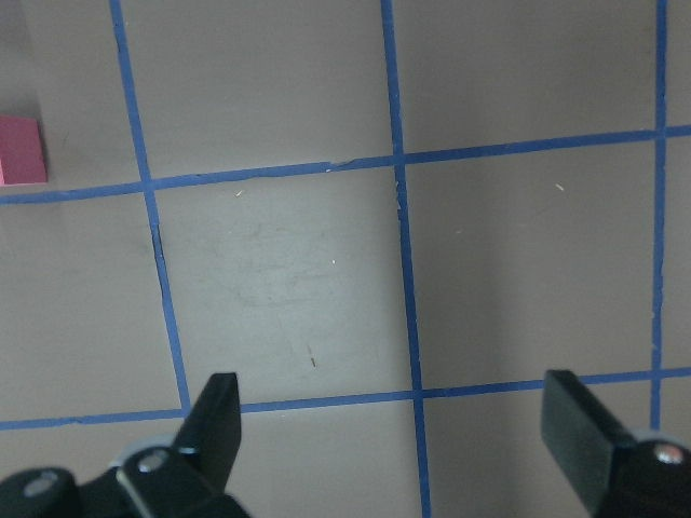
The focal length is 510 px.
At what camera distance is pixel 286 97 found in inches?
18.22

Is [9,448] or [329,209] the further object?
[9,448]

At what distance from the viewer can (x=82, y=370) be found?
0.523 metres

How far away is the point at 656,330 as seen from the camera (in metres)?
0.500

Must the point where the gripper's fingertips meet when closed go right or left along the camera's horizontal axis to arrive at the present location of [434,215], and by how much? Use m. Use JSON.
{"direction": "right", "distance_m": 0.065}

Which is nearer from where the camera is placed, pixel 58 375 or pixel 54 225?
pixel 54 225

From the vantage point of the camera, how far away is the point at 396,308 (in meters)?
0.501

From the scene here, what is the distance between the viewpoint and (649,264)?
0.487 m

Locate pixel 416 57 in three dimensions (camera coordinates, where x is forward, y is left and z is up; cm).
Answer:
(45.3, -5.5, 17.9)

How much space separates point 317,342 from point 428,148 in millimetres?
219

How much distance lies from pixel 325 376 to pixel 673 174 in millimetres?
386

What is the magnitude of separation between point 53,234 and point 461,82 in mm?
416

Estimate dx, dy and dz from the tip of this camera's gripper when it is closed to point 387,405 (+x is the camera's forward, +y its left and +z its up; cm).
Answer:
(36.4, -2.2, -11.5)

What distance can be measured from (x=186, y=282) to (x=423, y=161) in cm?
26.0

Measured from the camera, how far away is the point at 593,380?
0.512 metres

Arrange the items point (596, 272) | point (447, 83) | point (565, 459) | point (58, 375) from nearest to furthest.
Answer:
point (565, 459), point (447, 83), point (596, 272), point (58, 375)

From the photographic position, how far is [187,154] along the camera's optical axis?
1.560ft

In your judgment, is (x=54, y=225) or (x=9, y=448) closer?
(x=54, y=225)

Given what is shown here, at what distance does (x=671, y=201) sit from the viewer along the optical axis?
1.554 feet

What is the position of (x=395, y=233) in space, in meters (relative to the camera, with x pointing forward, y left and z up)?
(0.486, -0.040, 0.023)

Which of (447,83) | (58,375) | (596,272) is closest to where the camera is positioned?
(447,83)

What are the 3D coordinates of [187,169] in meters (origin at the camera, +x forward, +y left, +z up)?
(0.478, 0.158, 0.083)

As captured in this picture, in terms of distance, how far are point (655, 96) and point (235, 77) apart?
38.1 centimetres

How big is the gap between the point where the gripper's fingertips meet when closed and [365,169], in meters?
0.338

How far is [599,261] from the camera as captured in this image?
0.487m

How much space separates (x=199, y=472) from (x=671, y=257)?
0.508m

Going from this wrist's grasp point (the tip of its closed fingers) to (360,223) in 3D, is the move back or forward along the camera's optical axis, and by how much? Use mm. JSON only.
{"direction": "forward", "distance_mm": 326}
